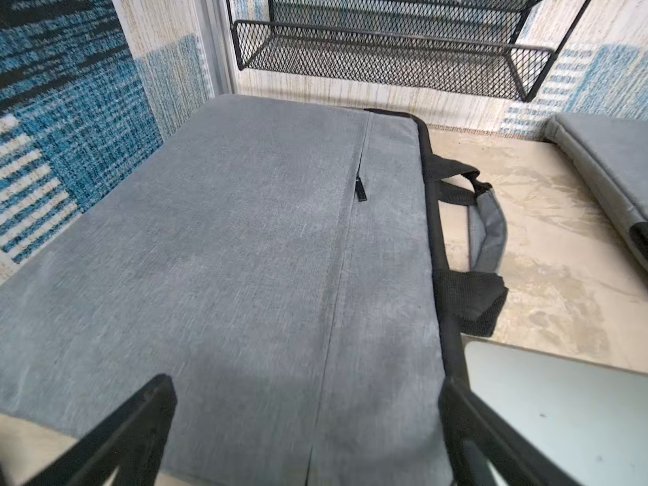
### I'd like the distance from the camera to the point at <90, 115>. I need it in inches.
about 10.3 inches

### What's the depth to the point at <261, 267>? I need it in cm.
about 19.7 centimeters

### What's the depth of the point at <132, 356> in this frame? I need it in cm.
about 15.3 centimeters

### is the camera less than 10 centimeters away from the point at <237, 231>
no

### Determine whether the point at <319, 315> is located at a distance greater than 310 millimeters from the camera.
no

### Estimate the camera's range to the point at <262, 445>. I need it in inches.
about 5.1 inches

